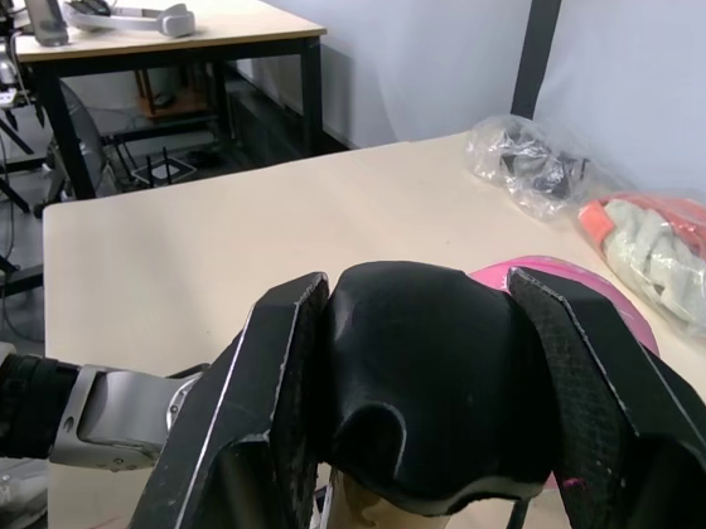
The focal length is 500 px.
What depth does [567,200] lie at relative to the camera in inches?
26.12

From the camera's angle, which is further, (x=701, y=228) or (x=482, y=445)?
(x=701, y=228)

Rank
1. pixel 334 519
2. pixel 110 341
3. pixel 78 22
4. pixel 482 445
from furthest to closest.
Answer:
pixel 78 22, pixel 110 341, pixel 334 519, pixel 482 445

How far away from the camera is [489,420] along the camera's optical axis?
0.069m

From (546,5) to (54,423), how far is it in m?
1.025

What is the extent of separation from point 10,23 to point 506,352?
1.713 metres

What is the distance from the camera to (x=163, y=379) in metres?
0.328

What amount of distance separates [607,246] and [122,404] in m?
0.526

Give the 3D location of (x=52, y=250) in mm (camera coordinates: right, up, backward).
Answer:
(-362, 18, -600)

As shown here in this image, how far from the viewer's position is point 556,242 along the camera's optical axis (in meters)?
0.630

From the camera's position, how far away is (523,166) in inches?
28.00

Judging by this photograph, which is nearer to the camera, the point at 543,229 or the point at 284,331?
the point at 284,331

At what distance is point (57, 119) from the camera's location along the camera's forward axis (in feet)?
4.055

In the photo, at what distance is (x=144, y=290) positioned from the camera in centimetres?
54.5

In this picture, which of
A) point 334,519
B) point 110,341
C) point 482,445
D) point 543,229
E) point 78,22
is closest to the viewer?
point 482,445

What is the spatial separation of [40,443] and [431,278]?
11.79 inches

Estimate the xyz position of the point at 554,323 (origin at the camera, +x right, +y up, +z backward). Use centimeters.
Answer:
(3.2, -0.9, -7.7)

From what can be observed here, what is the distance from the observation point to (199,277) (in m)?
0.562

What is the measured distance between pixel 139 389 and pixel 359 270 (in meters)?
0.278

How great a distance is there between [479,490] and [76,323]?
20.68 inches

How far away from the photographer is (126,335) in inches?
19.17

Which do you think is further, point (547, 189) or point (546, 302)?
point (547, 189)

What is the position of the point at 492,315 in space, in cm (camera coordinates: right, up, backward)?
(2.3, -0.8, -8.2)
